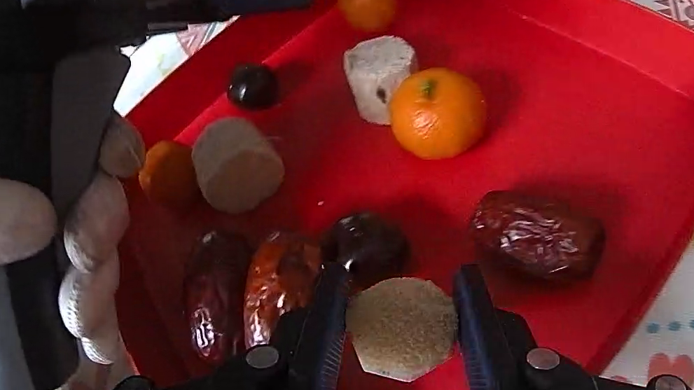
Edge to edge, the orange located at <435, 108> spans 3.6 cm.
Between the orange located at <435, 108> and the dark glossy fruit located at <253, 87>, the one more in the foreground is the orange.
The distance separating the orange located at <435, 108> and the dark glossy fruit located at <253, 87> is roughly 10.3 cm.
